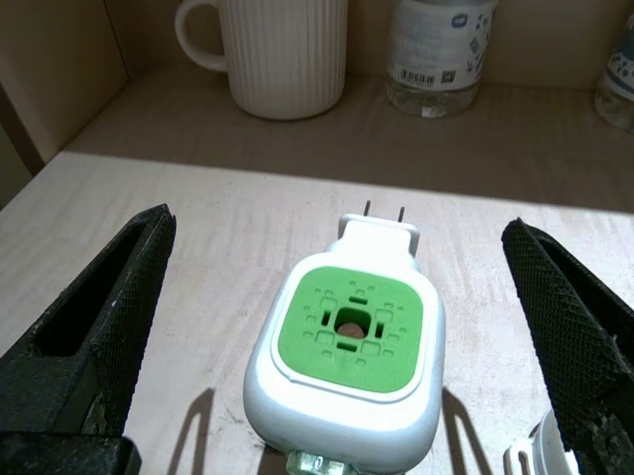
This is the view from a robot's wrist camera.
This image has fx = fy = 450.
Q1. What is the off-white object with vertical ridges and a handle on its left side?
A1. A ribbed mug

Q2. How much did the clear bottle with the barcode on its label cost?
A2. The photo doesn't show a price, so I can't tell what it cost.

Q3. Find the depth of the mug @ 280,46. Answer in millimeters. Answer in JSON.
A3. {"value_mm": 302}

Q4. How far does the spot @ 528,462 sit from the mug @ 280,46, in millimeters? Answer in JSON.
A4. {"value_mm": 270}

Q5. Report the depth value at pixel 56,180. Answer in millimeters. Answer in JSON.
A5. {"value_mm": 298}

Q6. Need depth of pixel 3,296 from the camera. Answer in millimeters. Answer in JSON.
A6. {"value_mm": 231}

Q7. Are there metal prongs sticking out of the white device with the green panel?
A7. Yes, two thin metal prongs stick out of its far end.

